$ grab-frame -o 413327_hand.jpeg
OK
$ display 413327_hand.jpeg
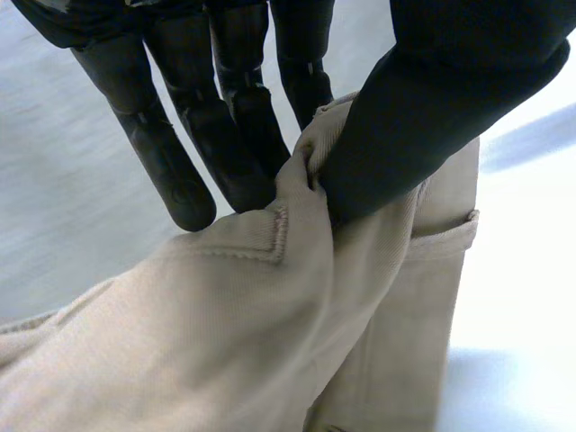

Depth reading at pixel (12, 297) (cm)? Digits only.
47.3
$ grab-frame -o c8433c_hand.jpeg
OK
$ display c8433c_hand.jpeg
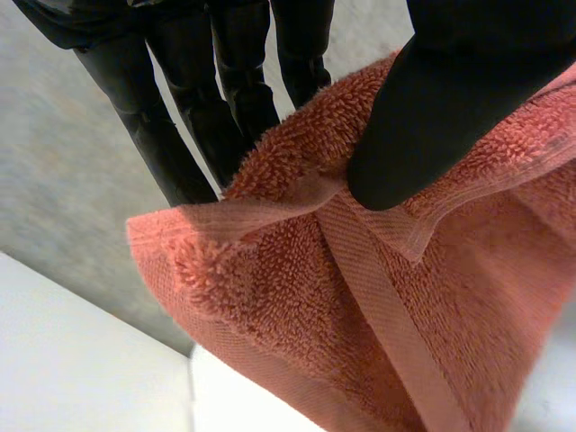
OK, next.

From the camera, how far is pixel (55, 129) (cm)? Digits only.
59.6
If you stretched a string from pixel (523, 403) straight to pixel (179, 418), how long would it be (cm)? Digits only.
45.6
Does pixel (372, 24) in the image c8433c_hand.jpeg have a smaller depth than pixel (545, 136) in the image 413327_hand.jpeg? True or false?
False.
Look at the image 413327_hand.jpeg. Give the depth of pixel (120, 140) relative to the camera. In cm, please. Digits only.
59.8
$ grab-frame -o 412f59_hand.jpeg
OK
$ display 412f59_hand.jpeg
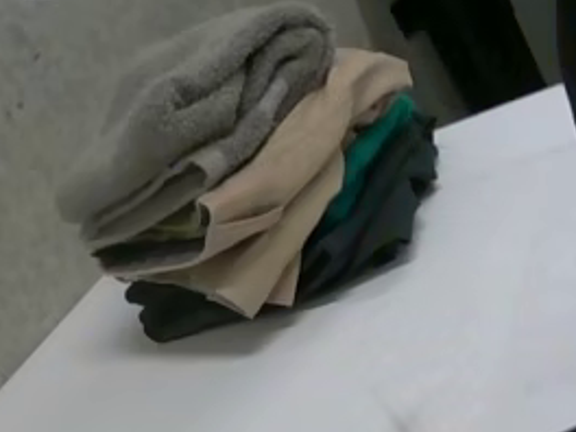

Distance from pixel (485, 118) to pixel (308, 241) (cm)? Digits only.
24.3
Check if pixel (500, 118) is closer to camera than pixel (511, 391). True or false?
False.
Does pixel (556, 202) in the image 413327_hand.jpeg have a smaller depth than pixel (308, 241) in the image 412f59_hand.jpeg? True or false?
True.
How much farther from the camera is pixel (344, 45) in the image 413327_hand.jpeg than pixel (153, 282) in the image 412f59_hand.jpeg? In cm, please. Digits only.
36.1
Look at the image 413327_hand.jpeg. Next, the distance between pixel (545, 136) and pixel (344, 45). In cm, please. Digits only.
81.5
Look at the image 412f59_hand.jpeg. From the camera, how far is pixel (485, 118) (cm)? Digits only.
75.6
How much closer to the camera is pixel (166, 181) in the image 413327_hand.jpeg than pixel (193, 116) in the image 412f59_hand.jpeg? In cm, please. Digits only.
44.7
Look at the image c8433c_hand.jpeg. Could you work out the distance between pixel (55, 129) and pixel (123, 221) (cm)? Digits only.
19.2
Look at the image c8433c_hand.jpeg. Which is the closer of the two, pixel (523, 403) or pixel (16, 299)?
pixel (523, 403)
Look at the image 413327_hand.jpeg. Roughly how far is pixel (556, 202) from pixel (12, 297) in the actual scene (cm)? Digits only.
62.1
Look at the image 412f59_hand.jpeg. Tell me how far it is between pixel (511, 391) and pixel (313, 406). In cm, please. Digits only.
12.1
